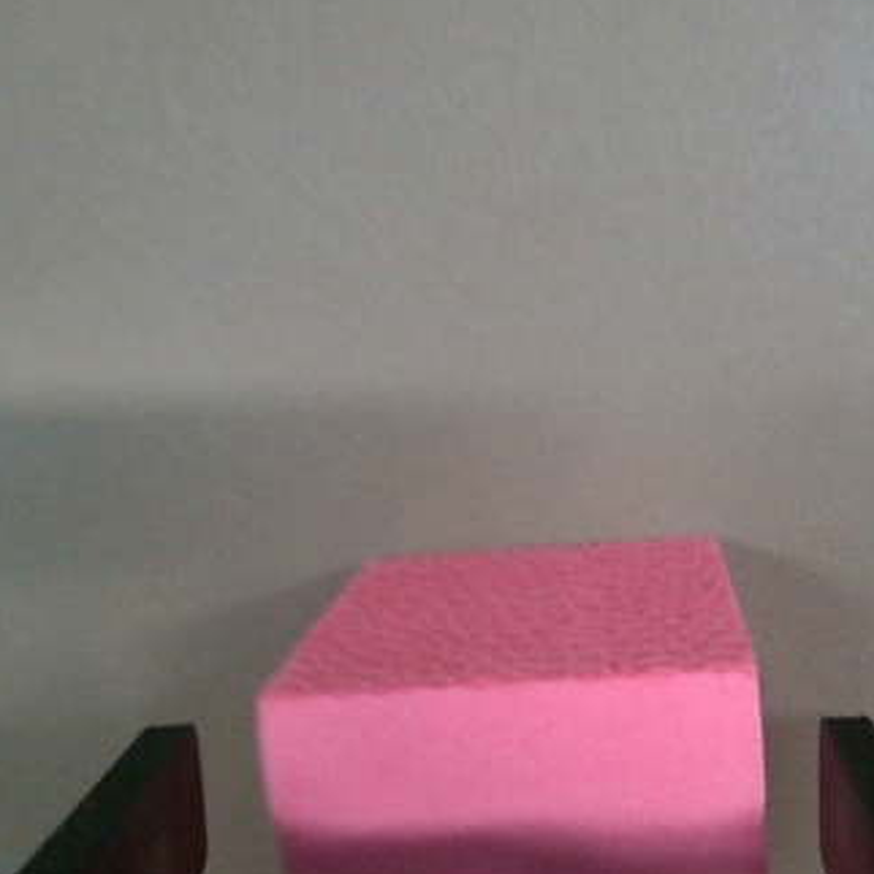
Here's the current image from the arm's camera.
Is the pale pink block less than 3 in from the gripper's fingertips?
Yes.
